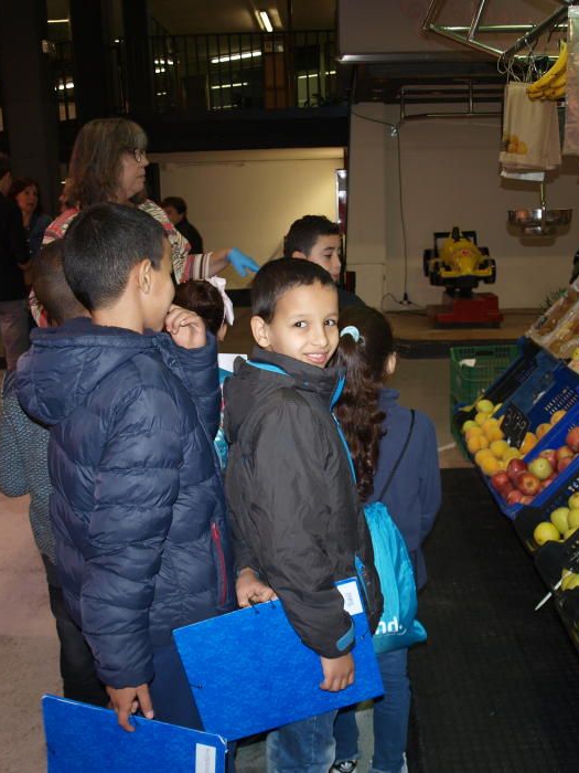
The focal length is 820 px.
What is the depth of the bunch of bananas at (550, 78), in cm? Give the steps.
Edges: (567, 45), (528, 96)
True size ≈ 31.8 cm
Apparent size = √((567 - 528)² + (96 - 45)²) = 64 px
Depth = focal length · true size / apparent size = 820 · 31.8 / 64 = 407.4 cm
